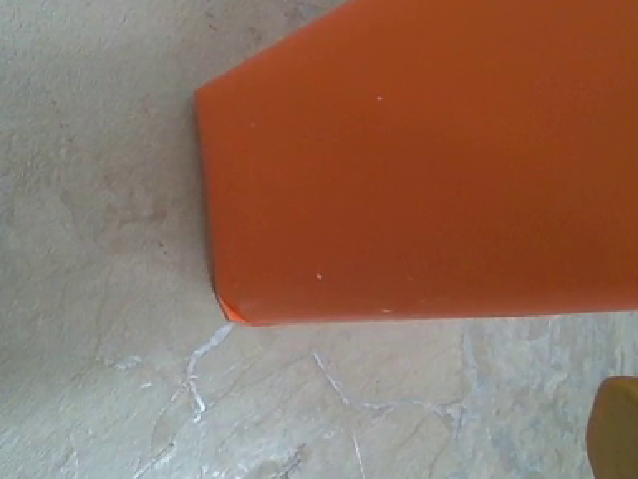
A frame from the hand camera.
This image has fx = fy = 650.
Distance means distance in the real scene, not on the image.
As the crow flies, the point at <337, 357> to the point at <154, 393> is 0.068 meters.
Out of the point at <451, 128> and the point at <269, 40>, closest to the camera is the point at <451, 128>.
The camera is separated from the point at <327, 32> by 0.141 meters.
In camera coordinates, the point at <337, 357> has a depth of 0.222 meters.
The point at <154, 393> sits 0.178 meters from the camera.
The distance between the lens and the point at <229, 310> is 0.192 meters.
